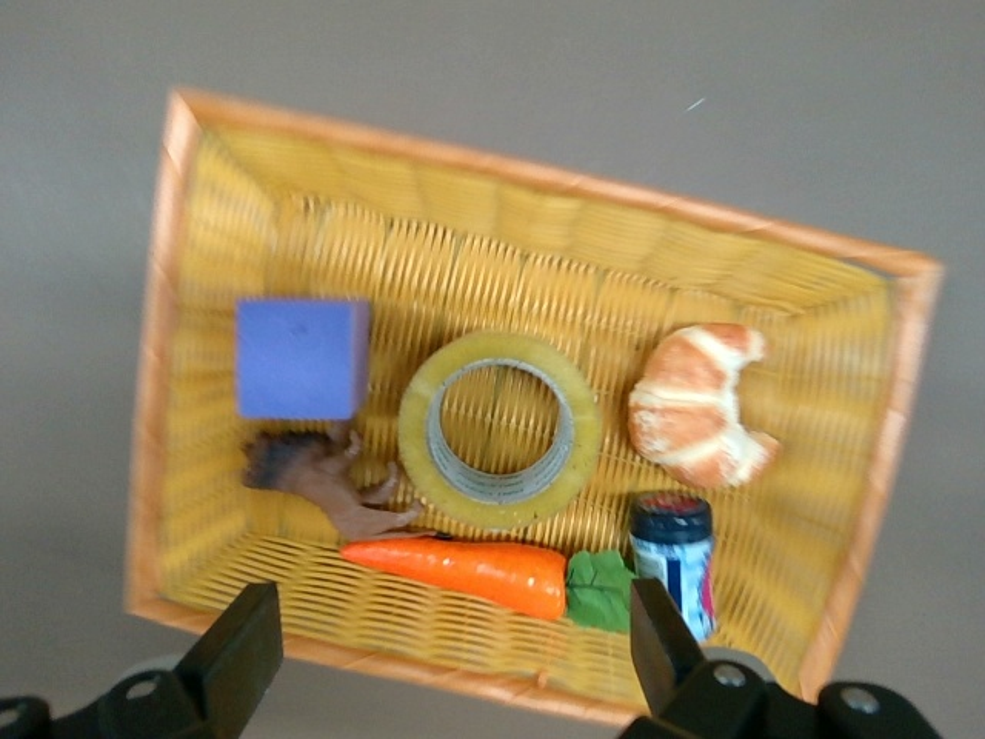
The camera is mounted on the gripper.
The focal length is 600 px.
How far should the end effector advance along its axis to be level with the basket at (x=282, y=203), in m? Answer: Approximately 0.201 meters
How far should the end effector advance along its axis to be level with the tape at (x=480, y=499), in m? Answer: Approximately 0.164 meters
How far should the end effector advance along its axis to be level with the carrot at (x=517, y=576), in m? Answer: Approximately 0.180 meters
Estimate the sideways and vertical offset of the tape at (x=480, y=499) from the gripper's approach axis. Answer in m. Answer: Right: 0.004 meters, down: 0.030 meters
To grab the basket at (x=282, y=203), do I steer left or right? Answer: Left
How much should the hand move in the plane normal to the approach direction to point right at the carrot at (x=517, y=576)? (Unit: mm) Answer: Right: 25 millimeters, down: 83 millimeters
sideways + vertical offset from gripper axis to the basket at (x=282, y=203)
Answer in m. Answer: Left: 0.112 meters, up: 0.136 meters
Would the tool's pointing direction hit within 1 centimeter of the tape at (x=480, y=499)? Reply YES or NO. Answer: NO
